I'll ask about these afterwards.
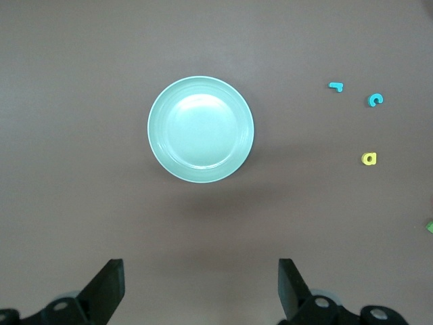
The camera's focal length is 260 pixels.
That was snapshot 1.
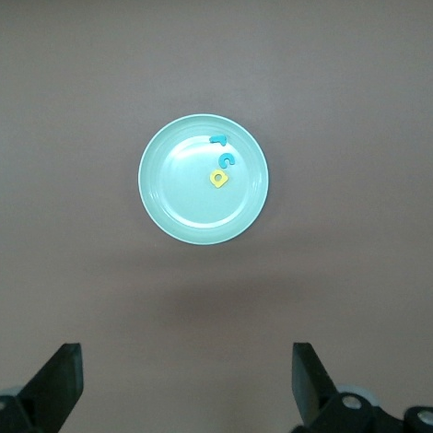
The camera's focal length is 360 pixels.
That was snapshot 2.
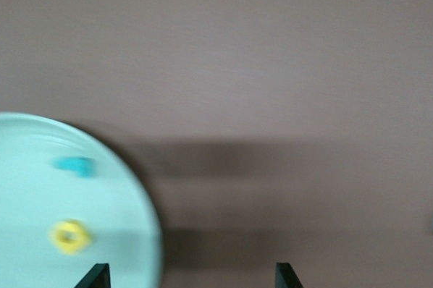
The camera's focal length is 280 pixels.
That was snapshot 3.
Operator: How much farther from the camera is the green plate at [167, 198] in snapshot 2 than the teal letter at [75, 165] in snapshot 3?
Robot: 35.0cm.
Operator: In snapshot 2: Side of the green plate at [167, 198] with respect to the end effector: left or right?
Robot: Left.
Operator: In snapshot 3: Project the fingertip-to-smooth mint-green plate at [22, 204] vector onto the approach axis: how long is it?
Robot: About 6.2cm.
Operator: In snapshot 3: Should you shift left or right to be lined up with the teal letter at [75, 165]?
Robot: Left.
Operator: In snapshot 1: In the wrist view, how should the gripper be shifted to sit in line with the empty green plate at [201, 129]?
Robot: 2.4cm left, then 10.1cm up.
